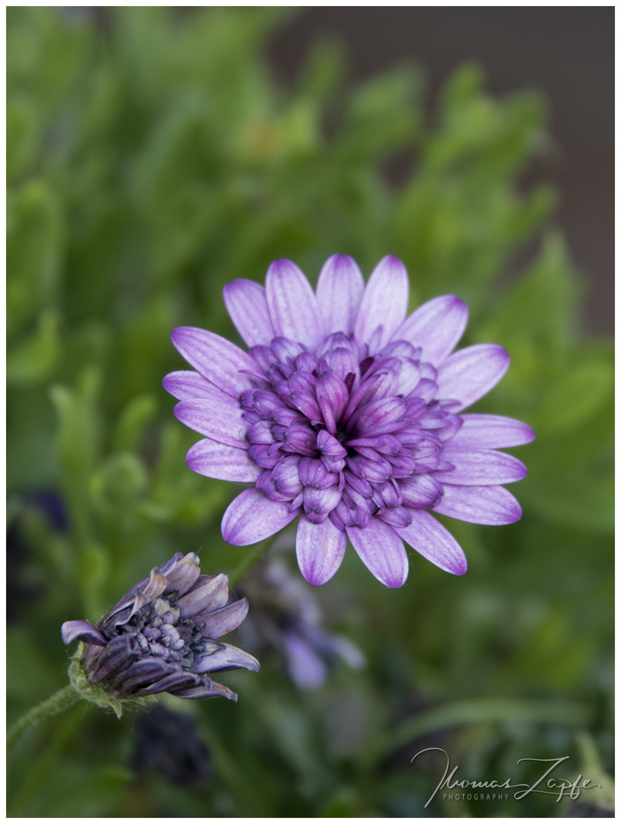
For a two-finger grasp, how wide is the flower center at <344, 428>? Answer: approximately 3.0 cm
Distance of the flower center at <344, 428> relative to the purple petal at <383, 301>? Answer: approximately 2.0 cm
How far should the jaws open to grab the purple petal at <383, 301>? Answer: approximately 0.7 cm
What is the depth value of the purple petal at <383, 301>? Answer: approximately 16.5 cm
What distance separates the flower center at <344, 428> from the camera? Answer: approximately 15.9 cm
